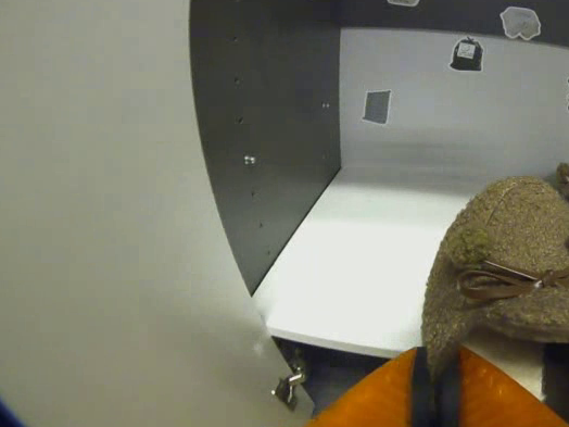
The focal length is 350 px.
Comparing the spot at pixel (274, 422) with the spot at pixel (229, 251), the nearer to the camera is the spot at pixel (229, 251).
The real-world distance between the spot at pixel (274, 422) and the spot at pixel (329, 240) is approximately 22 centimetres.
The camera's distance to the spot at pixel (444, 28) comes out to 31 centimetres.
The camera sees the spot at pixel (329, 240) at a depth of 35 centimetres.
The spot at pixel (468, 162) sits 39 centimetres from the camera.
